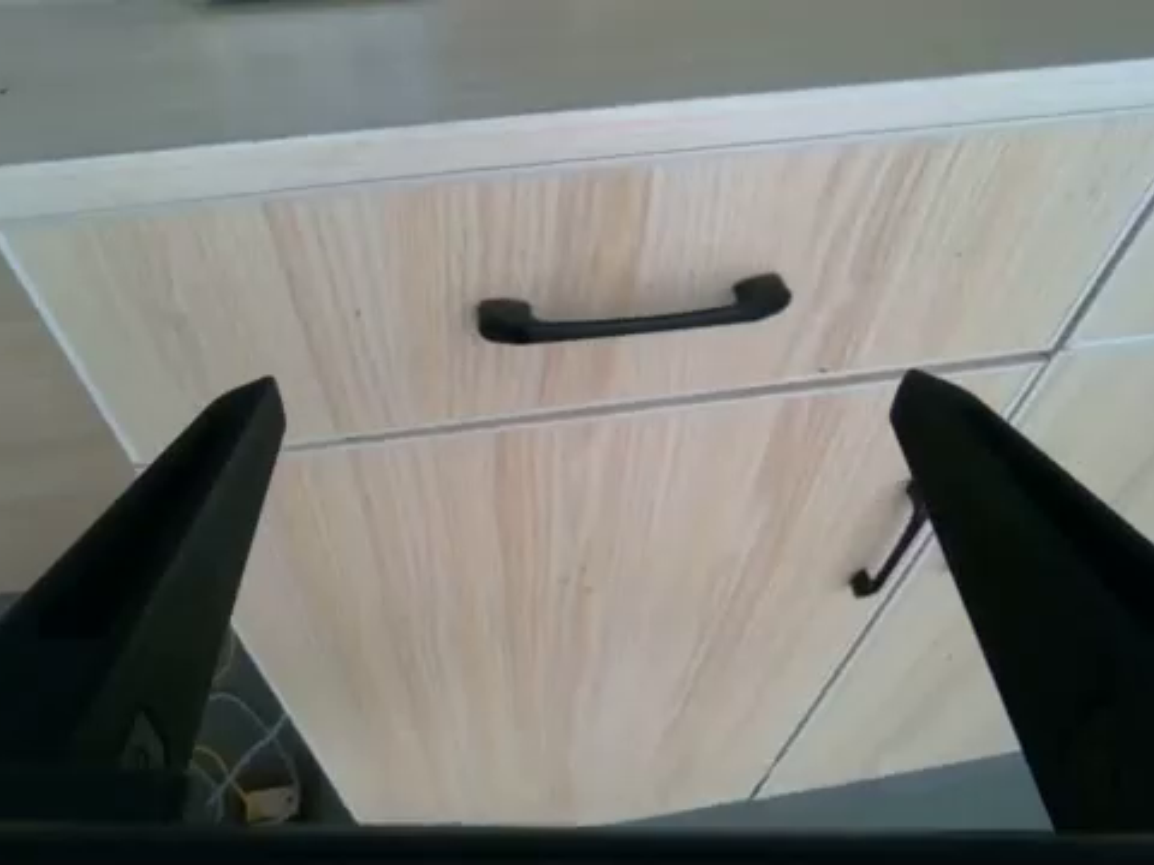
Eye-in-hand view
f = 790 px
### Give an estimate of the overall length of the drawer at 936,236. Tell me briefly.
0.468 m end to end.

